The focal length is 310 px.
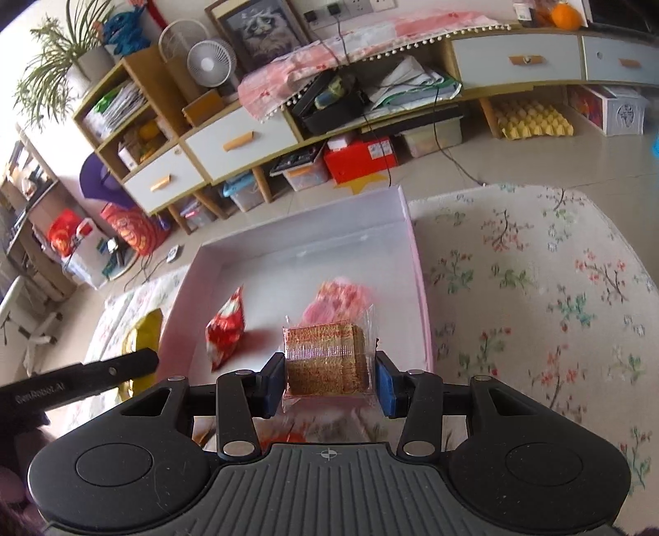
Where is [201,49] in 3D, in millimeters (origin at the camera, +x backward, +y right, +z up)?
(-733, -428, 785)

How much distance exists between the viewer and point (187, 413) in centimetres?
7.6

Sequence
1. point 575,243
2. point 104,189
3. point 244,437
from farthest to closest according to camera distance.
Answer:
point 104,189 > point 575,243 > point 244,437

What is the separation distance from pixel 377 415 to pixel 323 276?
0.153 meters

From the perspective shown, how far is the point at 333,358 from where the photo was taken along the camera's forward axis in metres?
0.123

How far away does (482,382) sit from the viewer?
3.23 inches

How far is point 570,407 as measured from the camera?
0.144 m

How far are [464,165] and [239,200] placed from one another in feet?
2.705

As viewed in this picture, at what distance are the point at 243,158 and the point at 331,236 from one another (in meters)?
0.793

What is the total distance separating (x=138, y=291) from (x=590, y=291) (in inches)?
23.79

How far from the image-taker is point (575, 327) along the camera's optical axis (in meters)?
0.173

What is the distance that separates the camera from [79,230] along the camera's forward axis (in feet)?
4.142

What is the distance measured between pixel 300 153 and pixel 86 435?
105.2cm

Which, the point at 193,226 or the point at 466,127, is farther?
the point at 193,226

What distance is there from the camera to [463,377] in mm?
193

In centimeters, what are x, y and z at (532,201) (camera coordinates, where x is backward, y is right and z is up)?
(-25.9, 20.9, 8.7)

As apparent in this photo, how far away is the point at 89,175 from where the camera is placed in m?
0.996

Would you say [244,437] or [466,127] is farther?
[466,127]

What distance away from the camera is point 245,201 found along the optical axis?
3.762 ft

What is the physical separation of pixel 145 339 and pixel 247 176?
3.272ft

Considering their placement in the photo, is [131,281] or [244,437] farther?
[131,281]

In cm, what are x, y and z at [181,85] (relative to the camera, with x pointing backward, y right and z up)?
(-82.9, -52.8, 70.6)

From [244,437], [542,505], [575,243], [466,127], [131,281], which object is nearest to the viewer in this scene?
[542,505]
